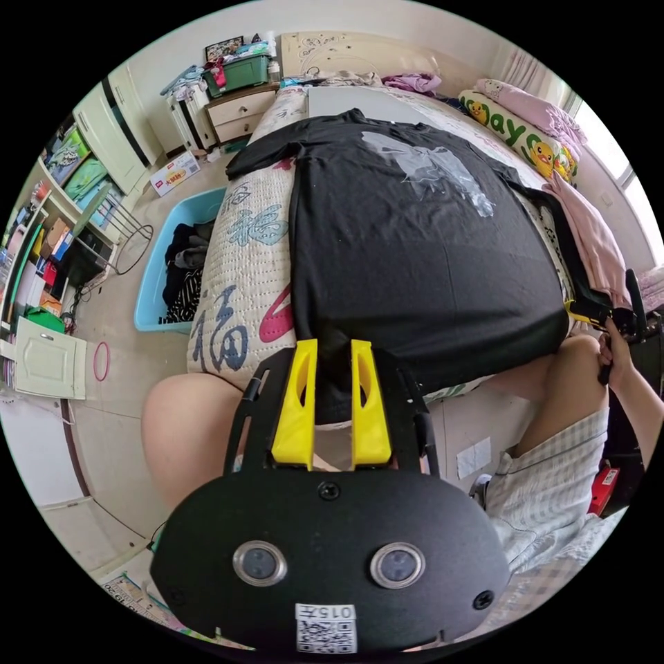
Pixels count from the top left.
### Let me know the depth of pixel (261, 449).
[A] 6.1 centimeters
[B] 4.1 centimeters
A

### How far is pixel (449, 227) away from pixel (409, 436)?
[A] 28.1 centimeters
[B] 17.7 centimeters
A

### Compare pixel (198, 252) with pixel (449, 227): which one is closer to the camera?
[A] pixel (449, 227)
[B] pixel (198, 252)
A

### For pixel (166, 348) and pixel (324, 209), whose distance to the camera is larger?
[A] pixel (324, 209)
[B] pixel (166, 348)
B

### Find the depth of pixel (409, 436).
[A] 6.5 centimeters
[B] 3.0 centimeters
A

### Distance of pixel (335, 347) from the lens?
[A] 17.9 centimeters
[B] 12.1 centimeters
A

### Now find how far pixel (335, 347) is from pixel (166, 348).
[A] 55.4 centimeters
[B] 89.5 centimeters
B

